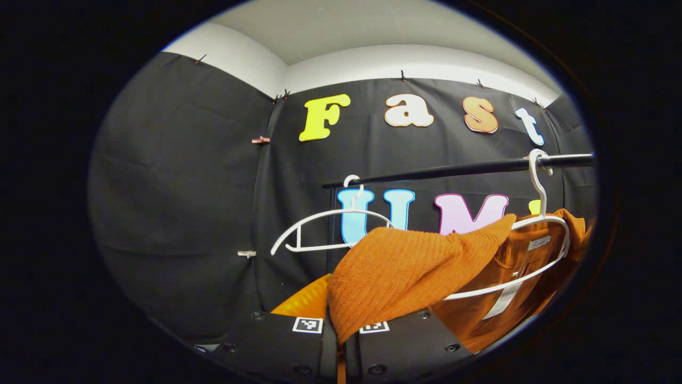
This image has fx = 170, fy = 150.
straight-line distance point (x=318, y=71) to point (x=450, y=160) (centimeters): 179.9
straight-line distance point (x=216, y=159) to point (x=223, y=121) (centimeters): 25.6
straight-line distance point (x=222, y=160) to point (x=294, y=73) (centimeters): 183.7
more distant of point (x=223, y=121) / point (x=450, y=160): point (x=223, y=121)
distance from camera to point (x=216, y=159) (centimeters): 68.3
point (x=294, y=73) camera range (centimeters): 164.2
depth reading for point (x=222, y=160) (centimeters): 72.1
range to point (x=318, y=71) (centimeters): 144.9
